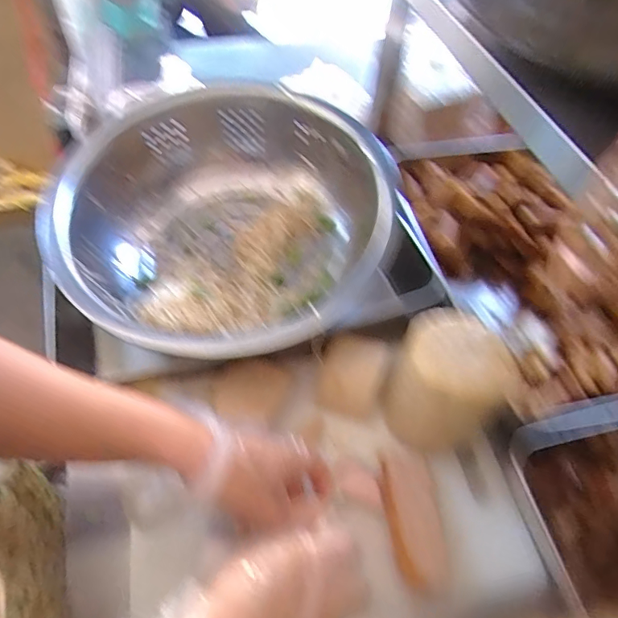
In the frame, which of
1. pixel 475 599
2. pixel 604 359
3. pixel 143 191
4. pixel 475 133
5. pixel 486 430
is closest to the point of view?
pixel 475 599

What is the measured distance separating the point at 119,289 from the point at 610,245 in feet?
1.532

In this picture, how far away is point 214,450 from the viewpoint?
34.4 centimetres

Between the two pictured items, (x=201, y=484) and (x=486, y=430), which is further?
(x=486, y=430)

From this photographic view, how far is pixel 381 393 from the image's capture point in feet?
1.577

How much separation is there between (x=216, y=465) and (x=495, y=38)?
0.371m

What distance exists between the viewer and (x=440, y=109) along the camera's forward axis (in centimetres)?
70.9

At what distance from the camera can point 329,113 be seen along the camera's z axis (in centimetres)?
56.2

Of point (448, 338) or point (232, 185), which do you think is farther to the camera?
point (232, 185)

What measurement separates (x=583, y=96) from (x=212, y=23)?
1246 millimetres

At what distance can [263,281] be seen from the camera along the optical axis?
56.6 centimetres

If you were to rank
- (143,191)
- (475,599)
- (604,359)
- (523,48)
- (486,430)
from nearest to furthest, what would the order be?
(523,48), (475,599), (486,430), (604,359), (143,191)

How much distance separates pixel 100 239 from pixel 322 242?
0.866 feet

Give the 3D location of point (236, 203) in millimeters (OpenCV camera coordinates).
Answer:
(-100, -144, 641)

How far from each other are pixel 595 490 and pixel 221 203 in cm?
52.9

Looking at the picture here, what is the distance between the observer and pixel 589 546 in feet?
1.247

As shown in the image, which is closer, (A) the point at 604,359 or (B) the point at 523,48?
(B) the point at 523,48

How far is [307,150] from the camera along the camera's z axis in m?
0.610

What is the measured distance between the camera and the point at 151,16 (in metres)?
1.110

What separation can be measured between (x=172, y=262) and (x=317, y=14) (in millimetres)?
750

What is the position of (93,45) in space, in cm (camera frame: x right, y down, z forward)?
(-41.8, -51.2, 90.7)

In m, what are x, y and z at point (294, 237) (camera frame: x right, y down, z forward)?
(-0.019, -0.091, 0.595)

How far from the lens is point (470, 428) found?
1.495 feet
